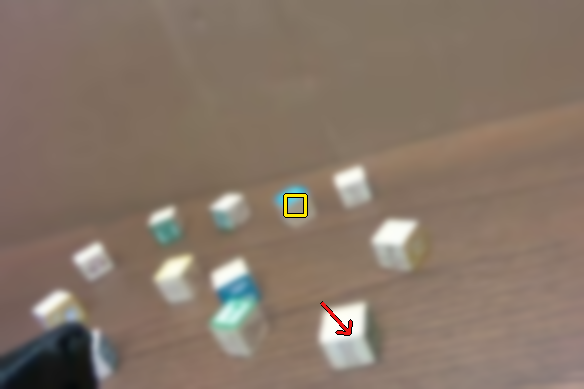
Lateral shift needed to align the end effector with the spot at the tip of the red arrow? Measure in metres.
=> 0.006 m left to line up with the spot at the tip of the red arrow.
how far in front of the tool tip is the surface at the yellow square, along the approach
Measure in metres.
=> 0.392 m.
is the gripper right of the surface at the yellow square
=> Yep.
